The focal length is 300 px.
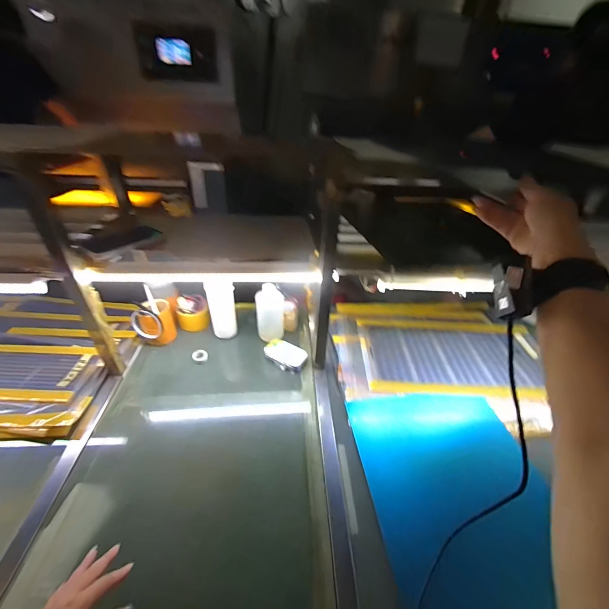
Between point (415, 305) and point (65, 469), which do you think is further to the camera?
point (415, 305)

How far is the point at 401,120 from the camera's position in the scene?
2164 mm

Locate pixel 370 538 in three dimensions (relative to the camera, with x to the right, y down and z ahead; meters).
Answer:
(0.108, 0.383, 0.495)

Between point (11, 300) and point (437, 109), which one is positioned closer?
point (11, 300)

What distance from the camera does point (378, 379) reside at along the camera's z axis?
2.519 ft

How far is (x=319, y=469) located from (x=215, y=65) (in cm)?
205.3

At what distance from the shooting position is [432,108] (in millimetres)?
2017

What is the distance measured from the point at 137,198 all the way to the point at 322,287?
1.29m

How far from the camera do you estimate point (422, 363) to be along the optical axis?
2.693 feet

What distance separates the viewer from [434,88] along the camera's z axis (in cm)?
193.4

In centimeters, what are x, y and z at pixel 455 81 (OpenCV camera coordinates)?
(95.2, -140.8, 191.3)

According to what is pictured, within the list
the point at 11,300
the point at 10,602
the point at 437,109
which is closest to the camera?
the point at 10,602

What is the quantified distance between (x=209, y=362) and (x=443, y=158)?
212.8 cm

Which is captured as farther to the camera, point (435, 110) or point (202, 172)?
point (435, 110)

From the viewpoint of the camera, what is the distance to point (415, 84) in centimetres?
199.3

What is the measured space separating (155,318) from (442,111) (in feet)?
7.31

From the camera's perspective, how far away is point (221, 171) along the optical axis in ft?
4.61

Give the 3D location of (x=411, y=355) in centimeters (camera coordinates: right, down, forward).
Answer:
(29.7, 14.1, 84.2)

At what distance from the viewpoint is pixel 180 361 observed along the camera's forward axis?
30.00 inches

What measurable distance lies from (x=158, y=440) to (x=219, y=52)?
76.37 inches

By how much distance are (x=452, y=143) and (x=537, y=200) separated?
2.03 meters

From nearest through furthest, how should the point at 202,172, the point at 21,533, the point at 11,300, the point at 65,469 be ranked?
1. the point at 21,533
2. the point at 65,469
3. the point at 11,300
4. the point at 202,172

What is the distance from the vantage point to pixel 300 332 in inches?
35.45
